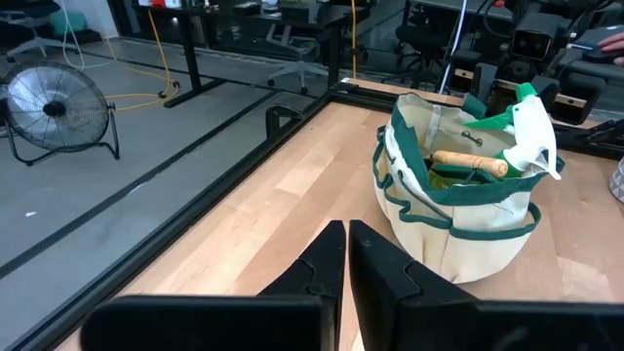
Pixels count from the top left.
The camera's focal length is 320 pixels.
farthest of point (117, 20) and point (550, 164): Point (117, 20).
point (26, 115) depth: 6.0 feet.
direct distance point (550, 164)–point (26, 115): 8.1 feet.
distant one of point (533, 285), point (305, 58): Point (305, 58).
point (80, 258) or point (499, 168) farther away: Point (80, 258).
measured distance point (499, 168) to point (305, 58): 10.9 feet.
